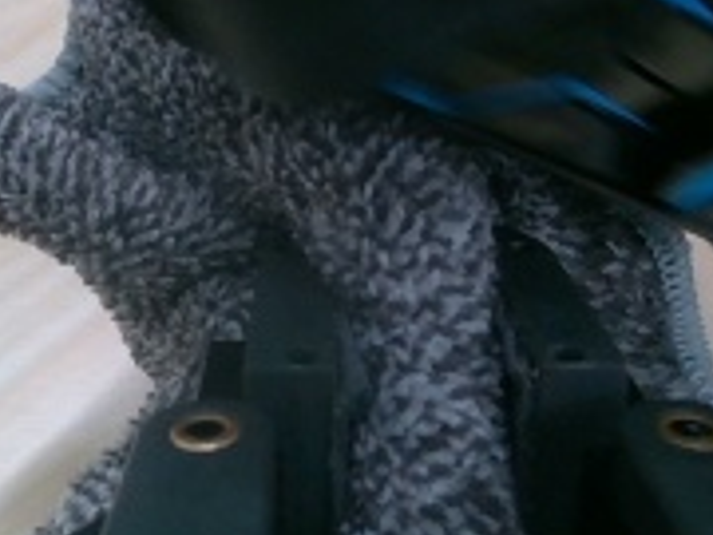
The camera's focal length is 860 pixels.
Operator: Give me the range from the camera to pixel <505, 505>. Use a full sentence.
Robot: From the viewpoint of this photo, pixel <505, 505> is 7.8 centimetres away.
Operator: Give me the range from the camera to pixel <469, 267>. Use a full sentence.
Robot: From the viewpoint of this photo, pixel <469, 267> is 8.7 centimetres away.
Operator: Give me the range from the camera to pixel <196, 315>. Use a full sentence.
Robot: From the viewpoint of this photo, pixel <196, 315> is 10.3 centimetres away.
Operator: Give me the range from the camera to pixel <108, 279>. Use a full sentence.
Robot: From the viewpoint of this photo, pixel <108, 279> is 10.7 centimetres away.
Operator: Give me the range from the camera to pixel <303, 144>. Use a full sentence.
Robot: From the viewpoint of this photo, pixel <303, 144> is 9.3 centimetres away.
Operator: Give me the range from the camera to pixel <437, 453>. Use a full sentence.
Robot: From the viewpoint of this photo, pixel <437, 453> is 7.9 centimetres away.
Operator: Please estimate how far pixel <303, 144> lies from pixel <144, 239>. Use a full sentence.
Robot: The Euclidean distance from pixel <303, 144> to pixel <144, 239> measures 2.2 centimetres.
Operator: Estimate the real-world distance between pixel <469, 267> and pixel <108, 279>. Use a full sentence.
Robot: The direct distance between pixel <469, 267> and pixel <108, 279> works out to 4.7 centimetres.
